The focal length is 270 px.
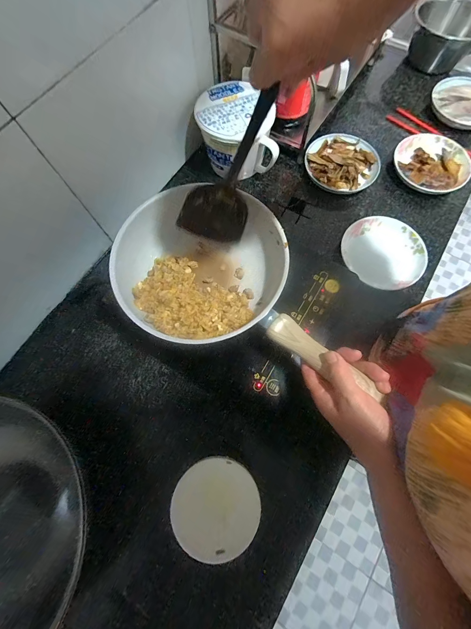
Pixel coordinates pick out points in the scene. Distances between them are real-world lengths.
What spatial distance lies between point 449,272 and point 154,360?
1.64 meters

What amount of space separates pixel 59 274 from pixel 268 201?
44.9cm

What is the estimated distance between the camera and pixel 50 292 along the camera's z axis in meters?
0.51

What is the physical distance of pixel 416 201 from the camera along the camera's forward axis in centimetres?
55.9

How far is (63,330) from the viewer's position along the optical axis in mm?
500

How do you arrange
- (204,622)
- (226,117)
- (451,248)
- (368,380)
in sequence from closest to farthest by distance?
(368,380)
(204,622)
(226,117)
(451,248)

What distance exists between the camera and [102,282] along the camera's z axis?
20.21 inches

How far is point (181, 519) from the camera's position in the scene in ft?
1.08

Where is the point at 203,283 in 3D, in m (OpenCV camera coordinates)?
(-0.053, -0.050, 0.435)

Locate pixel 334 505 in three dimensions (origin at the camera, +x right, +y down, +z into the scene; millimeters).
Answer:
(426, 820, 1143)

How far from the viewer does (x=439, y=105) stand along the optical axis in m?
0.62

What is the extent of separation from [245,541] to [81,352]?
0.39 m

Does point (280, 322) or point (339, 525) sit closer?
point (280, 322)

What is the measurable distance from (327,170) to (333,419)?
50.1cm

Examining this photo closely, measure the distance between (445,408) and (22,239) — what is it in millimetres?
657

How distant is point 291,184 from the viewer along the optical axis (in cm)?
58.6

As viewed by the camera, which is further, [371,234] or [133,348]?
[371,234]

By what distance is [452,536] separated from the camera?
18.5cm

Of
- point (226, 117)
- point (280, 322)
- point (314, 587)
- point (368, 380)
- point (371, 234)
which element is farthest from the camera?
point (314, 587)

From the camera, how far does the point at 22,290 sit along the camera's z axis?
492mm

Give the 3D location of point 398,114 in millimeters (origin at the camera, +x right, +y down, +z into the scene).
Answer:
(393, -482, 640)

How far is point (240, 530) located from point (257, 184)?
619mm

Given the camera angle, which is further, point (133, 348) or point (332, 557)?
point (332, 557)
